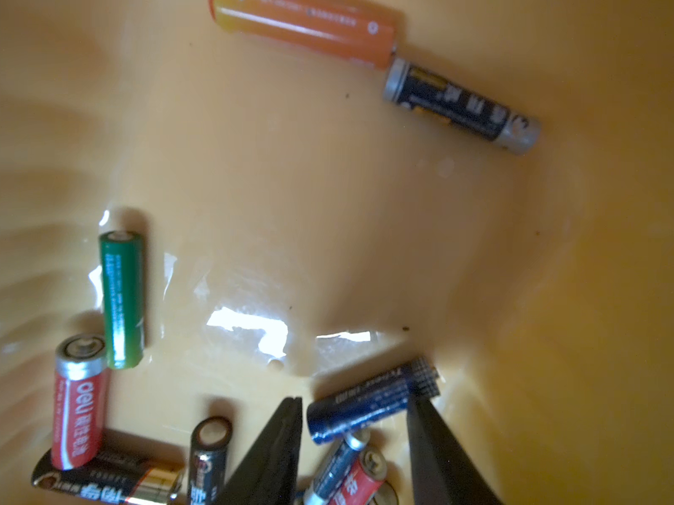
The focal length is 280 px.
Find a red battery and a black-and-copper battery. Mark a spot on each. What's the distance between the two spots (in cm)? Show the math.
Red battery: at (80, 390), depth: about 9.2 cm
Black-and-copper battery: at (212, 434), depth: about 10.5 cm
Difference across the image: about 4.2 cm
Depth difference = 10.5 - 9.2 = 1.3 cm
Distance = sqrt(difference across the image^2 + depth difference^2) = sqrt(4.2^2 + 1.3^2) = 4.4 cm
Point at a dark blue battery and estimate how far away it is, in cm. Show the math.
Position in the image: (372, 400)
Edge pixels: (308, 427), (436, 373)
Span in the image = sqrt((436 - 308)^2 + (427 - 373)^2) = 139 px
Real span: about 4.8 cm
Depth = focal length * real span / span in the image = 280 * 4.8 / 139 = 9.7 cm
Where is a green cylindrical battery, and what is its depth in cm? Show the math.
Position in the image: (122, 244)
Edge pixels: (120, 231), (129, 367)
Span in the image = sqrt((129 - 120)^2 + (367 - 231)^2) = 136 px
Real span: about 4.3 cm
Depth = focal length * real span / span in the image = 280 * 4.3 / 136 = 8.9 cm
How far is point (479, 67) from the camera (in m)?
0.075
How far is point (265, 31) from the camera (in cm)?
6.8
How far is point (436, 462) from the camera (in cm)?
6.7
